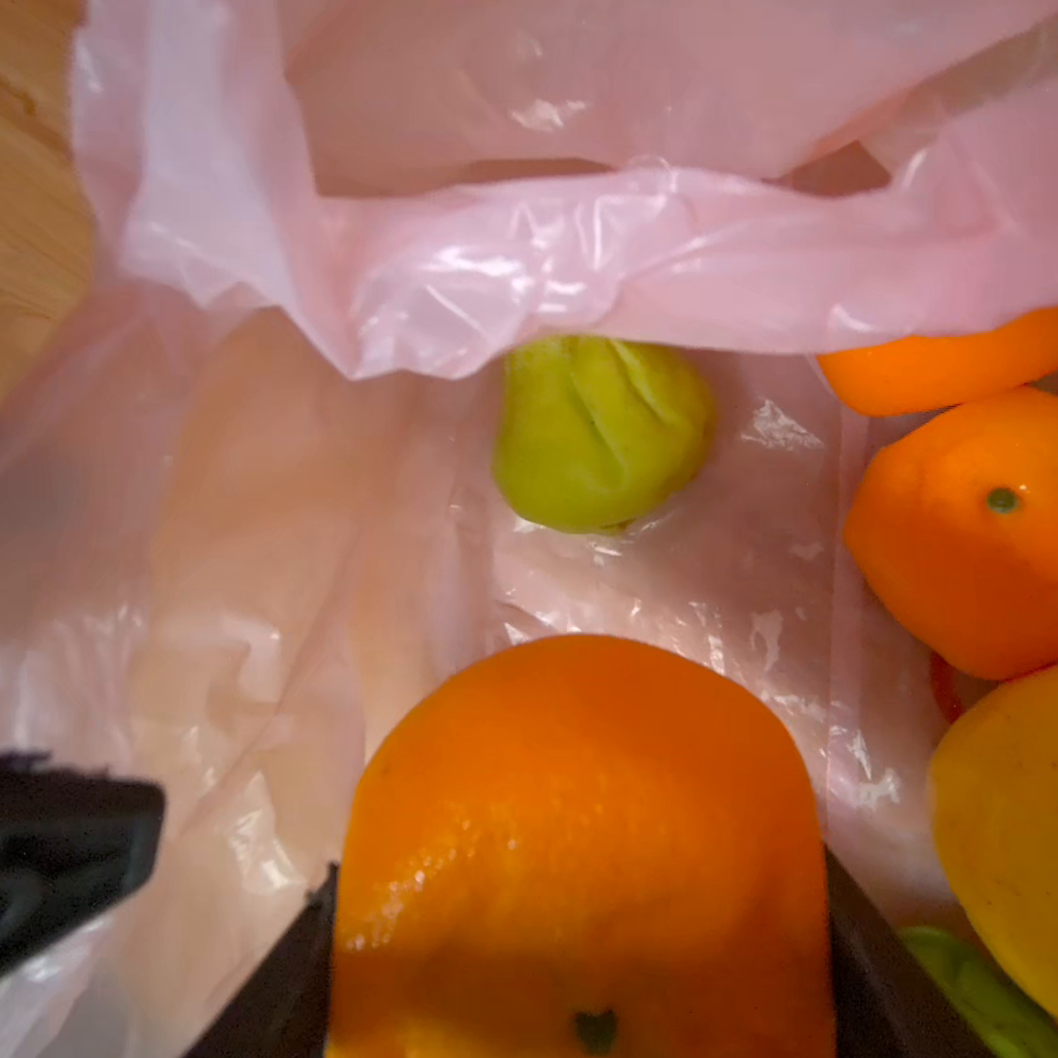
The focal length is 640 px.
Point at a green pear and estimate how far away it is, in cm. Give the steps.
Pixel: (612, 411)
Edges: (501, 425), (708, 449)
Apparent size = √((708 − 501)² + (449 − 425)²) = 208 px
Physical size ≈ 6.2 cm
Depth = focal length × physical size ÷ apparent size = 640 × 6.2 ÷ 208 = 19.1 cm
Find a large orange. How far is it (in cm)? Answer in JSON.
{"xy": [918, 374], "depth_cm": 17.4}
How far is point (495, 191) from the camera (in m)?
0.086
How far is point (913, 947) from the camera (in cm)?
17.5
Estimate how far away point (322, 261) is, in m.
0.086
